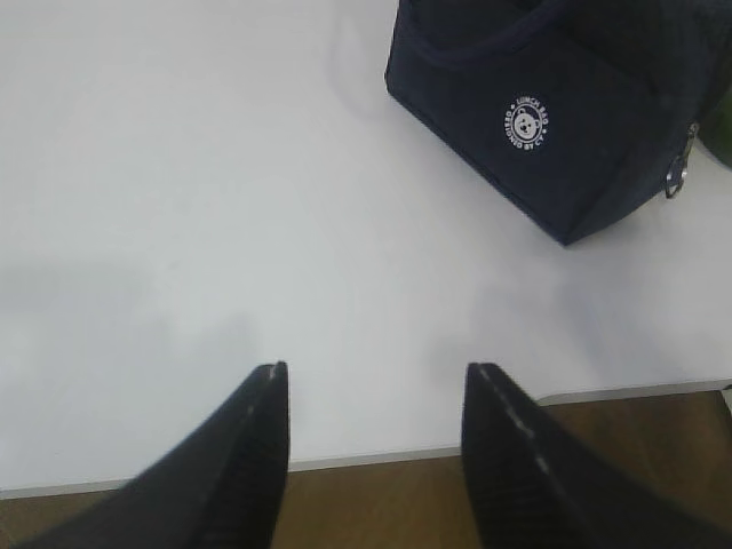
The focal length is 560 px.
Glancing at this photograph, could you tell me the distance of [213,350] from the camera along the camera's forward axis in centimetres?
31.3

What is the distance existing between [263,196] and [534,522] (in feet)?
1.08

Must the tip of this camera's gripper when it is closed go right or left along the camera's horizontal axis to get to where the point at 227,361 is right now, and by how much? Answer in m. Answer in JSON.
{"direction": "left", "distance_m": 0.081}

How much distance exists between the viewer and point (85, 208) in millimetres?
368

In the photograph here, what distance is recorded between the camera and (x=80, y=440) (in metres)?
0.28

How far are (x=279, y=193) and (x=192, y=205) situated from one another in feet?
0.19

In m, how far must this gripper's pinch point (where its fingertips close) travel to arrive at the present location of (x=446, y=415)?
0.19

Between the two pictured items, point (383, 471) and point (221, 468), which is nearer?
point (221, 468)

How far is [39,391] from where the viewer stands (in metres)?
0.29

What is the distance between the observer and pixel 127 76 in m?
0.45

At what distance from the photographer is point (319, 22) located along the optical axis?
20.46 inches

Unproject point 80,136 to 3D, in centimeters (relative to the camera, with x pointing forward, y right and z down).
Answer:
(40.8, -20.8, -8.8)

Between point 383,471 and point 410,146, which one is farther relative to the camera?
point 410,146

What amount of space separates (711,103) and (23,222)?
0.41 metres

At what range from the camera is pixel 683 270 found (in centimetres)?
36.8

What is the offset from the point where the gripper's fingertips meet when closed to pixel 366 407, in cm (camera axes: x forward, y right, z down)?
(17.8, -0.4, 4.7)

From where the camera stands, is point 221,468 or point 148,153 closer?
point 221,468

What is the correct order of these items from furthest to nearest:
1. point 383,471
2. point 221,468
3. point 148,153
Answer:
point 148,153 > point 383,471 > point 221,468

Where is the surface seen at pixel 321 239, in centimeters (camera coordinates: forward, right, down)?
(36.5, -3.1, -1.2)

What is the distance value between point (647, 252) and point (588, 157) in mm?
101

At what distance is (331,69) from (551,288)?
26.3 centimetres

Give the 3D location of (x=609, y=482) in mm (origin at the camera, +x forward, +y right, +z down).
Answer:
(76, 32, 30)

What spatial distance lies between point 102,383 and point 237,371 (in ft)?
0.23

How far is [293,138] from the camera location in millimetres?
422

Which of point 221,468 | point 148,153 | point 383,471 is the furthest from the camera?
point 148,153

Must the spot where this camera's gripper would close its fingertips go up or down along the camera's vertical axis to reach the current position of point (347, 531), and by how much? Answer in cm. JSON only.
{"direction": "down", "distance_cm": 9.4}

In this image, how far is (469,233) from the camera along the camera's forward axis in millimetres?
376
